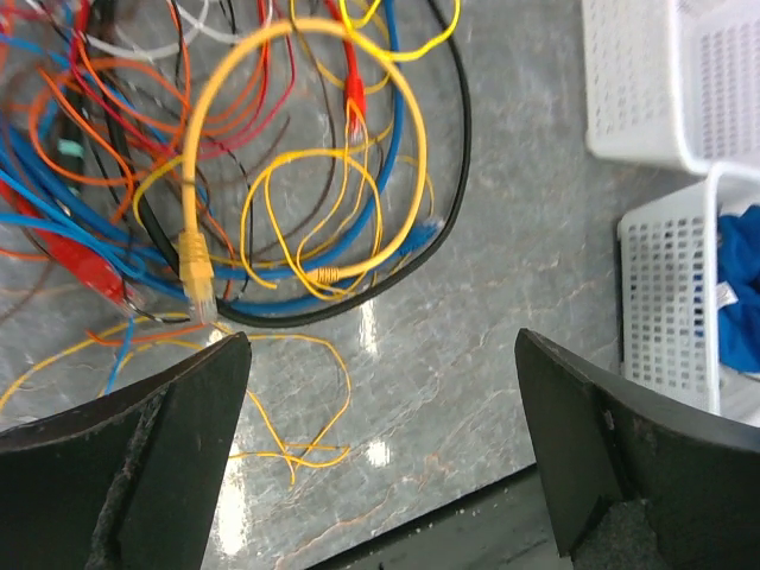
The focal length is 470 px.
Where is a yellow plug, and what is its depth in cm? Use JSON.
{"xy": [196, 270], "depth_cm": 21.8}
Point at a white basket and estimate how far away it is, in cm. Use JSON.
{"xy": [671, 64], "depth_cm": 36.9}
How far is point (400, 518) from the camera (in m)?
0.329
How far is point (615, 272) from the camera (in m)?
0.512
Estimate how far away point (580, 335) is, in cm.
46.9
